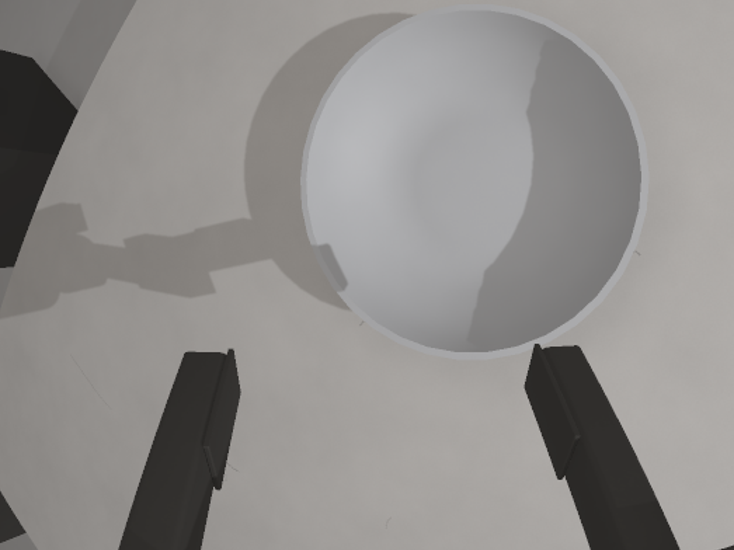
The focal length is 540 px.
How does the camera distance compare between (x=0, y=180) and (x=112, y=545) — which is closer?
(x=112, y=545)

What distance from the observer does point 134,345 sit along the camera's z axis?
1.092 ft

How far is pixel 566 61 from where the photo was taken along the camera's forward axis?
19.7cm

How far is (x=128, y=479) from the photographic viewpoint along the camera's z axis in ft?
1.135

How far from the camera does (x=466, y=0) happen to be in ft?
0.771

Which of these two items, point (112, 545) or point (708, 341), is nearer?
point (708, 341)

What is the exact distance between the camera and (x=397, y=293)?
0.781ft

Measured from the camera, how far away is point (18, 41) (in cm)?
139.3

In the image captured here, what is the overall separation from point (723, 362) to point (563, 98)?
5.28 inches

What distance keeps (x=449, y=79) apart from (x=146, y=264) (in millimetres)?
216

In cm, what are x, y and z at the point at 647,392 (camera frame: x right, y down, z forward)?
(12.3, 5.2, 21.3)

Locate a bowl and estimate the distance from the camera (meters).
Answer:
(475, 181), 0.236 meters

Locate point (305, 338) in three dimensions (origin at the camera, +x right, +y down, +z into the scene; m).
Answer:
(-0.032, 0.033, 0.279)

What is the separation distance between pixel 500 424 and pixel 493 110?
5.65 inches

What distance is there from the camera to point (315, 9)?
0.878 ft

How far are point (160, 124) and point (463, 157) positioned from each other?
0.195 metres

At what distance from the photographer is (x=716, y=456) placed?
0.200 metres
